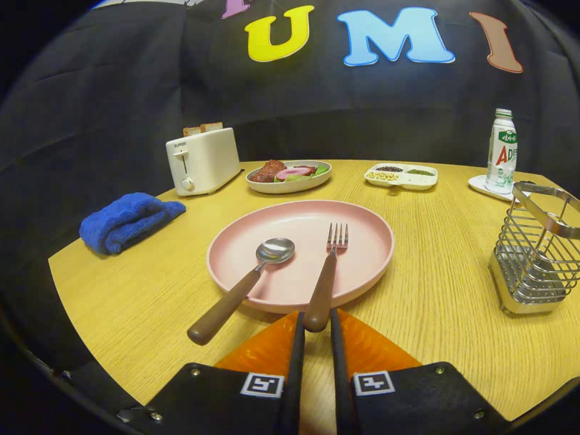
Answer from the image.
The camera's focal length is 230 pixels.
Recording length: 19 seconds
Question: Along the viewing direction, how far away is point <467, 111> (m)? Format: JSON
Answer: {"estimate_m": 0.464}

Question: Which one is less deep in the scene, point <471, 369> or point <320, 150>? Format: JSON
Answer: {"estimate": "point <471, 369>"}

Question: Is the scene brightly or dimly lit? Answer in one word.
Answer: Brightly

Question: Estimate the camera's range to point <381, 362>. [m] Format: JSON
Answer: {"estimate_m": 0.076}

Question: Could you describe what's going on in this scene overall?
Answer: A light wooden table is set with a pink plate holding a spoon and a fork, with gripper jaws reaching in from the front. Around it are a white toaster with bread, a blue cloth, dishes of food, a bottle and a metal wire basket. Behind the table hangs a dark cloth with colourful letters on it.

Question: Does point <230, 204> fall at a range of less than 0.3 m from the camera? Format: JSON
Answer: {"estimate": false}

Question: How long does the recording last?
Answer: The recording lasts 19 seconds.

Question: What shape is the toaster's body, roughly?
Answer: Boxy with rounded corners

